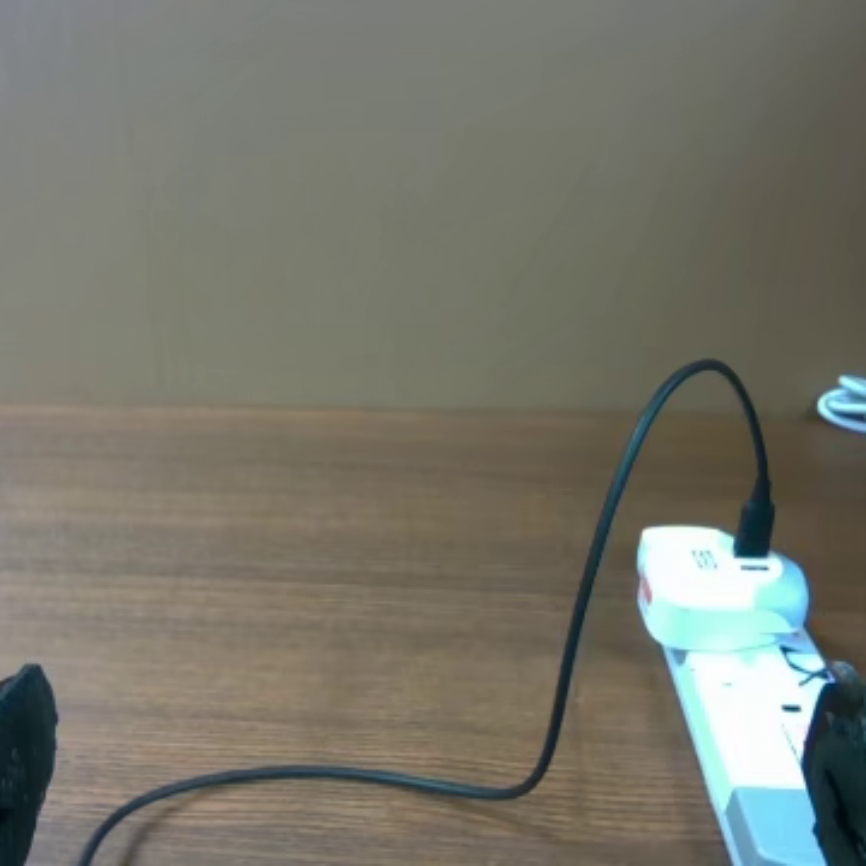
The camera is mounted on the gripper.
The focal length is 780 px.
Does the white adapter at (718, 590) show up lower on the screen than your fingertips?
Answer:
no
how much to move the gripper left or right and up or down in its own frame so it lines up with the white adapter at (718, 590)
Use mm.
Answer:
right 123 millimeters; down 133 millimeters
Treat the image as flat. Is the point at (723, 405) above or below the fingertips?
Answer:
above
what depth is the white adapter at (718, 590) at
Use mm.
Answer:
roughly 339 millimeters
